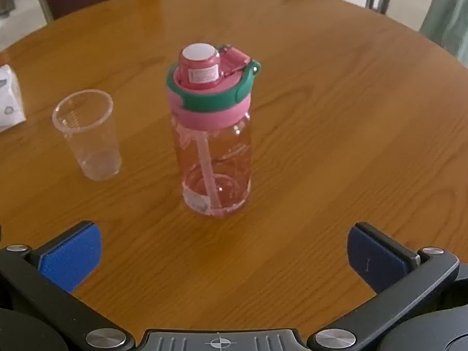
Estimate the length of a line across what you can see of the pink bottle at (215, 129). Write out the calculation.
True size ≈ 6.7 cm
Edges: (172, 126), (250, 133)
Apparent size = √((250 − 172)² + (133 − 126)²) = 78 px
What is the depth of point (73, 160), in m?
0.458
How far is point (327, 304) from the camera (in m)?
0.322
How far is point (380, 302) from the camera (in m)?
0.071
